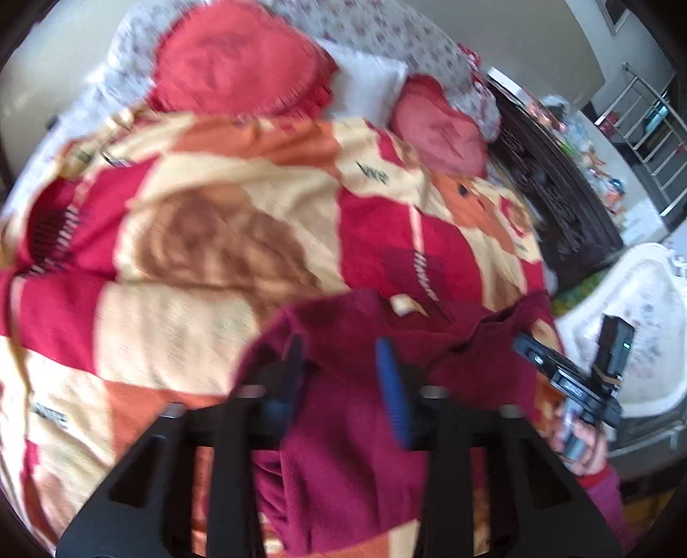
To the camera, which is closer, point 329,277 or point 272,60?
point 329,277

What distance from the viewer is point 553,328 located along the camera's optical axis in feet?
1.57

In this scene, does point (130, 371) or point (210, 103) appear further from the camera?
point (210, 103)

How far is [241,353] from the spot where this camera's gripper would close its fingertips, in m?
0.10

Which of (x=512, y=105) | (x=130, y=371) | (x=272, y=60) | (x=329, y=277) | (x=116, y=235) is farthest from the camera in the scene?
(x=512, y=105)

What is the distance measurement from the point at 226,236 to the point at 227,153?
0.11 m

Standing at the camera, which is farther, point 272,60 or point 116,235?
point 272,60

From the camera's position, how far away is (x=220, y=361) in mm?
182

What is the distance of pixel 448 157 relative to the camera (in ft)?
2.19

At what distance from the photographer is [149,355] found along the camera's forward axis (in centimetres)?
15.7

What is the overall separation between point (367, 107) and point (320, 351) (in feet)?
1.91

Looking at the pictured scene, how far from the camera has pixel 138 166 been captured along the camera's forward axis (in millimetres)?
220

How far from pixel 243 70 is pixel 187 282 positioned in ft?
1.38

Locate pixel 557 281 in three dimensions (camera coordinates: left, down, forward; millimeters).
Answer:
(-847, 2, 778)

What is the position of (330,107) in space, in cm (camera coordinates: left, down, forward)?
(2.1, -36.8, 47.7)

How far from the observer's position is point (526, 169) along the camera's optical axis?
0.89 meters

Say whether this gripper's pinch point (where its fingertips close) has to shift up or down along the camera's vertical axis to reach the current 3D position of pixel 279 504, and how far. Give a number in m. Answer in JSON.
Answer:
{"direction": "down", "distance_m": 0.150}

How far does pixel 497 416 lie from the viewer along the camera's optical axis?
65 mm

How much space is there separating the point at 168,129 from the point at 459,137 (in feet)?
2.52

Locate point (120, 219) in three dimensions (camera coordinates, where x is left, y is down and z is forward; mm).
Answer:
(218, -61, 189)

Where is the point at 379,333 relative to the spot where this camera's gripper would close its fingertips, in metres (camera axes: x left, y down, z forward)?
(-0.036, 0.012, 0.101)

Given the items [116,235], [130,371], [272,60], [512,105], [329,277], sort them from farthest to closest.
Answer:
[512,105] → [272,60] → [329,277] → [116,235] → [130,371]

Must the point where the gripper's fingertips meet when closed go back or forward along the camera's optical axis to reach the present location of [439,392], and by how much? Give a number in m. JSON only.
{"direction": "back", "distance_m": 0.054}

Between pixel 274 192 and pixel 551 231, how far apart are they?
1.17m

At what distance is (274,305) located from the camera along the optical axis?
0.737 feet

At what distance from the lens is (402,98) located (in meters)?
0.62

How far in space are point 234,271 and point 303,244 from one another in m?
0.09
